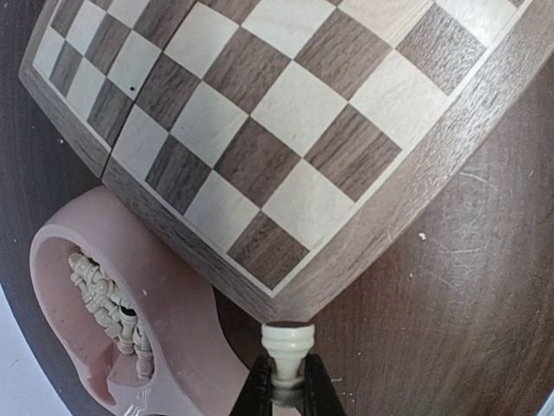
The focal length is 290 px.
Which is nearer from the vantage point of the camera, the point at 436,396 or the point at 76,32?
the point at 76,32

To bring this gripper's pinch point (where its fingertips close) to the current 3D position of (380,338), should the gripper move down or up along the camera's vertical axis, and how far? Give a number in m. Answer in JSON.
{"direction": "down", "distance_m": 0.024}

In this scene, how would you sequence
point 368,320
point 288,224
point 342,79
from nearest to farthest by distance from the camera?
point 342,79, point 288,224, point 368,320

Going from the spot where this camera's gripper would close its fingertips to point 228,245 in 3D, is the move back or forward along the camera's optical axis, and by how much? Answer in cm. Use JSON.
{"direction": "forward", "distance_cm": 4.9}

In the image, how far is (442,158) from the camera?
0.109m

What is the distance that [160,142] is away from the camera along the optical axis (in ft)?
0.442

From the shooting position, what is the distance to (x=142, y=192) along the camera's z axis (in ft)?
0.478

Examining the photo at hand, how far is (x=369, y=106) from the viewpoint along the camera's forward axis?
4.32 inches

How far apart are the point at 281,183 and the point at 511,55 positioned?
12.1 cm

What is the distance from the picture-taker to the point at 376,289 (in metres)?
0.158

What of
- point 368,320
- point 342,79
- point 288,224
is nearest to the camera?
point 342,79

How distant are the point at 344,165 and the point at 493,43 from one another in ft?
0.292

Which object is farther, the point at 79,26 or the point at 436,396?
the point at 436,396

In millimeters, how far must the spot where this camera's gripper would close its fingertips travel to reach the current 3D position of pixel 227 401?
117

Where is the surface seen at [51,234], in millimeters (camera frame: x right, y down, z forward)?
(-147, 11, 144)

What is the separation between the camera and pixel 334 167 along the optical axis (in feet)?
0.395

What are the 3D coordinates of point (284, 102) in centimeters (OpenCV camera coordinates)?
(0.0, -4.8, 11.7)

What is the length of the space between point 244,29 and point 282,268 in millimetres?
113

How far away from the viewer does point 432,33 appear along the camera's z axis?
0.094 metres

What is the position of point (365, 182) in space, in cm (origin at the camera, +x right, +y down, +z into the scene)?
(3.4, -1.4, 11.9)

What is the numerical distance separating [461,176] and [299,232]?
8.8 cm

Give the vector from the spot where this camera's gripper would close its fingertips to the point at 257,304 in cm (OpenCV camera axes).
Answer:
(-1.6, -0.6, 5.6)

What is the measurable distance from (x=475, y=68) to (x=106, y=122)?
18.7 centimetres

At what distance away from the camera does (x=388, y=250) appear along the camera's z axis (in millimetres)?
150

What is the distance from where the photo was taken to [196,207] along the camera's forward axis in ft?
0.460
